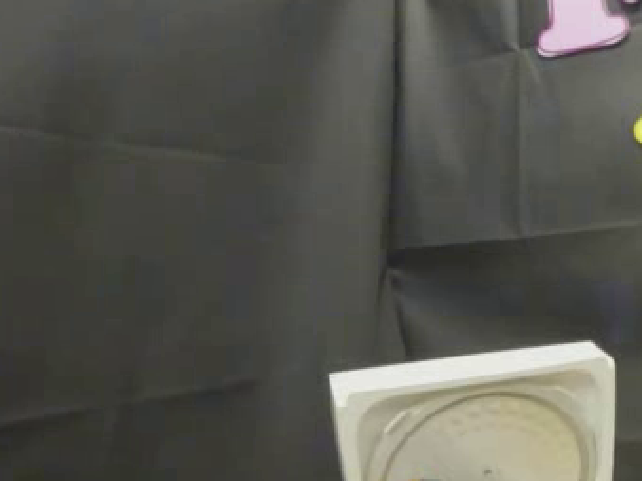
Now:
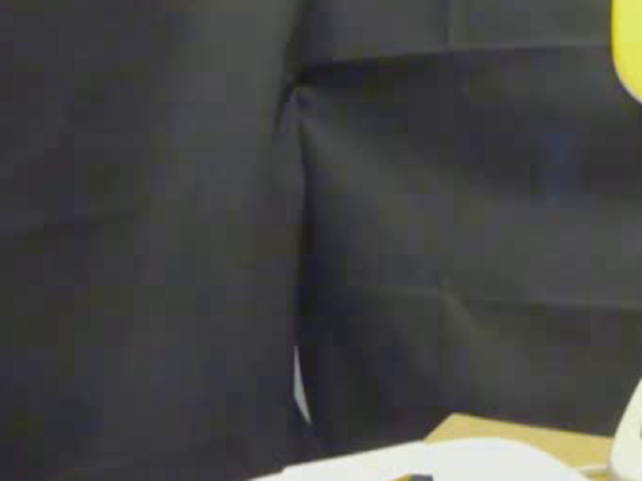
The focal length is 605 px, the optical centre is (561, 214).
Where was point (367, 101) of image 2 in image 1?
[454, 277]
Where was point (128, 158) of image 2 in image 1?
[252, 335]
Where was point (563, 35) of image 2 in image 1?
[616, 217]
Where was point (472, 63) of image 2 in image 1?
[543, 242]
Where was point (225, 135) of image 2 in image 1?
[332, 311]
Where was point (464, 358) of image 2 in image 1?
out of view
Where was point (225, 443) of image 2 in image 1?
out of view
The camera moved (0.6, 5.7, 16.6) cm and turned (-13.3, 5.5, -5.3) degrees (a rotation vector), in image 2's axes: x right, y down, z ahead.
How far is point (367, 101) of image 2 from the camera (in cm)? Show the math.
Match in image 1: (454, 277)
Lens distortion: too large to triangulate
Depth: about 93.3 cm
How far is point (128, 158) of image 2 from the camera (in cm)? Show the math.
Match in image 1: (252, 335)
Lens distortion: too large to triangulate
Depth: about 68.6 cm
